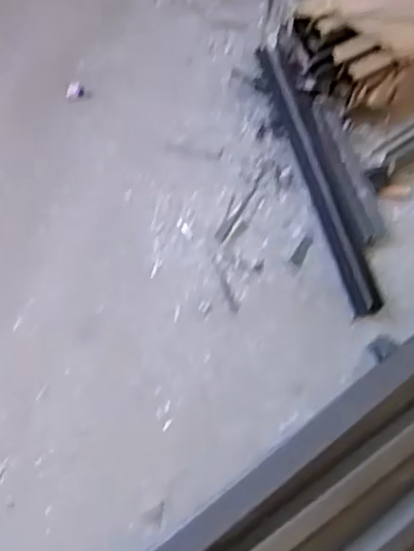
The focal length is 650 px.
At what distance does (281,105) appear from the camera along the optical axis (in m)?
0.747

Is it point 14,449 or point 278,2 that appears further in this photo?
point 278,2

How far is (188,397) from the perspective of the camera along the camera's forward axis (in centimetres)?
63.4

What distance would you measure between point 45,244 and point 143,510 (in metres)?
0.289

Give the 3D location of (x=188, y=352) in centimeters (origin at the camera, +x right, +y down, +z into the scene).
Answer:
(-1.8, 7.6, 64.8)

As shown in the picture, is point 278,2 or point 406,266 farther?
point 278,2

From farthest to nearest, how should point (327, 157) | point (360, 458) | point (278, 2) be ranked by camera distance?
1. point (278, 2)
2. point (327, 157)
3. point (360, 458)

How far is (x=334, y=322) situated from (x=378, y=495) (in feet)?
0.530

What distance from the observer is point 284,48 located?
776 mm

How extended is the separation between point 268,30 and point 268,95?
113 mm

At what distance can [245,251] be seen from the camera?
68.1cm

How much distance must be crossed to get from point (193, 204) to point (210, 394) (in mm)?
207

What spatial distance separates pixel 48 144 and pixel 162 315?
0.256 metres

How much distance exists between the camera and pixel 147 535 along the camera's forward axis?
1.926 feet

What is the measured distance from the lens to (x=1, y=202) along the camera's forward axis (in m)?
0.718

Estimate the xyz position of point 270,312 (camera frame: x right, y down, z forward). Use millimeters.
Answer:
(65, 36, 662)

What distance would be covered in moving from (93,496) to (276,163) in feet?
1.290

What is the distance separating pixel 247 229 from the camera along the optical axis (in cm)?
69.3

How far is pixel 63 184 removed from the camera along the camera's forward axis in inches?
28.61

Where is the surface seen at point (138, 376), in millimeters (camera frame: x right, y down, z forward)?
(-67, 97, 640)

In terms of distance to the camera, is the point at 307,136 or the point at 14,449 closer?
the point at 14,449

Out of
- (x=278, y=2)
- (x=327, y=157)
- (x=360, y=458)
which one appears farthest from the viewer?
(x=278, y=2)

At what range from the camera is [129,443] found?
0.619 metres
